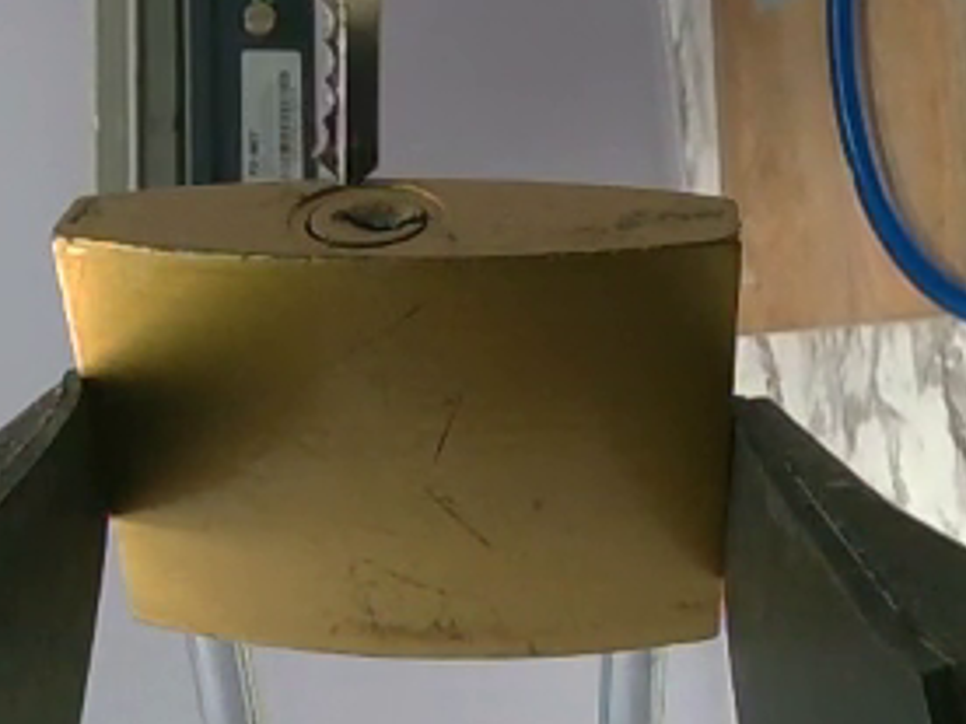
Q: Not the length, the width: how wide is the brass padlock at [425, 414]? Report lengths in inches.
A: 2.4
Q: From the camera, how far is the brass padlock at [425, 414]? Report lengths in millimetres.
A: 133
